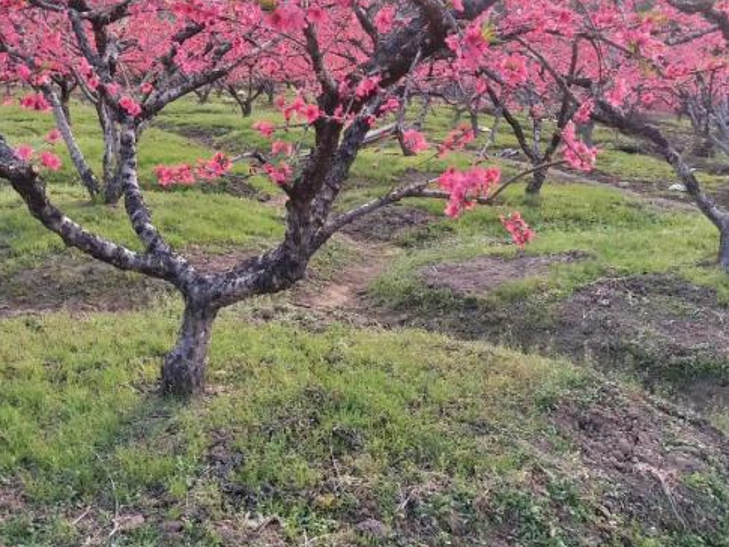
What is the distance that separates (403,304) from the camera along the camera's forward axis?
1143cm

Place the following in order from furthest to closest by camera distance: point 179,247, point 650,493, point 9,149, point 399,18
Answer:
1. point 179,247
2. point 399,18
3. point 650,493
4. point 9,149

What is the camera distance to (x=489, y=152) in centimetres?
2764

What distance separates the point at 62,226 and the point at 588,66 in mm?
23497

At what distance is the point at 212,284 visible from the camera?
679 cm

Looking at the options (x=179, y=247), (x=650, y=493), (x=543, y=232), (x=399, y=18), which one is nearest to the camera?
(x=650, y=493)

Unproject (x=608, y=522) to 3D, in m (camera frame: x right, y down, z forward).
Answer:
(2.03, 2.09, 6.43)

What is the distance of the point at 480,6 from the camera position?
556cm

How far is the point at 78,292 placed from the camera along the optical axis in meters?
10.4

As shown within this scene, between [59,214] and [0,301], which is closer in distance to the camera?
[59,214]

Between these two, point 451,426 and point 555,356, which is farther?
point 555,356

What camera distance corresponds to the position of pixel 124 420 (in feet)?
21.6

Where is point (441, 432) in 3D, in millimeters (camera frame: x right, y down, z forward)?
(689, 1444, 6840)

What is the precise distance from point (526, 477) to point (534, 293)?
5.27 m

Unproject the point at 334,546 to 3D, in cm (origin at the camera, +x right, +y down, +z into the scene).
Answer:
(-23, 198, 542)

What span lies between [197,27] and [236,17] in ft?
7.02

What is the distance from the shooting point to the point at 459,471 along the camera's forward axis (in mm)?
6363

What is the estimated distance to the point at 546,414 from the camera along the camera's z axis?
7.50m

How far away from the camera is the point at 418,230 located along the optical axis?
51.5 feet

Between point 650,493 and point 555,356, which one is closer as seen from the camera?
point 650,493

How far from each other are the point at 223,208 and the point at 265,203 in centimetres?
201

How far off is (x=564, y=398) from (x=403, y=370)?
167 centimetres

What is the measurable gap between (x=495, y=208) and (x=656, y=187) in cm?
772
